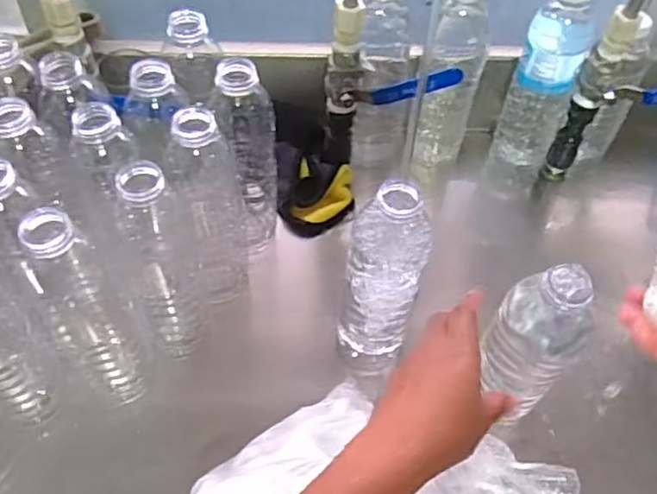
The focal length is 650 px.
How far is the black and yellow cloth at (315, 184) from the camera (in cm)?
69.4
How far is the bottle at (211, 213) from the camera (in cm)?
55.0
